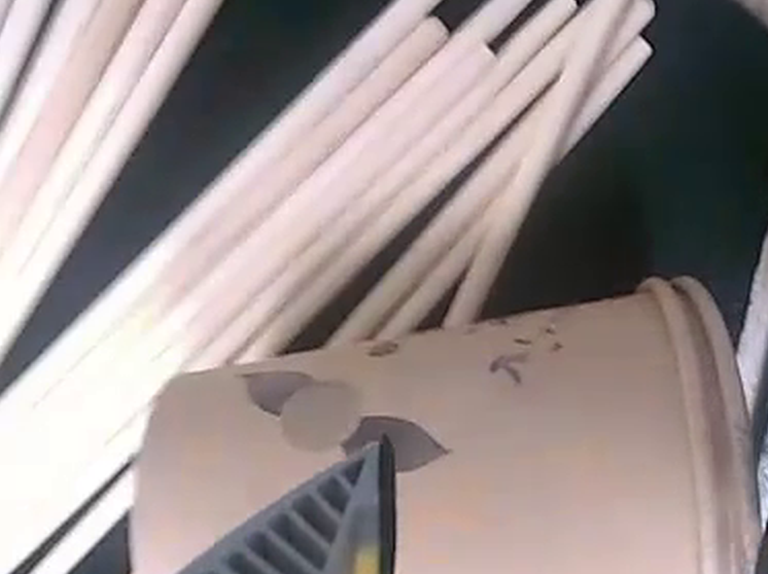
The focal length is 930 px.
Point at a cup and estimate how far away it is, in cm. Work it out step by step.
Pixel: (511, 492)
Edges: (134, 490), (752, 490)
Size in the image = 752 - 134 = 618 px
True size ≈ 9.7 cm
Depth = focal length × true size / size in the image = 930 × 9.7 / 618 = 14.6 cm
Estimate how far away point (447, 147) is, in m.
0.191
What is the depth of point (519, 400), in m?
0.143
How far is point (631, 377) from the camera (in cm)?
14.2
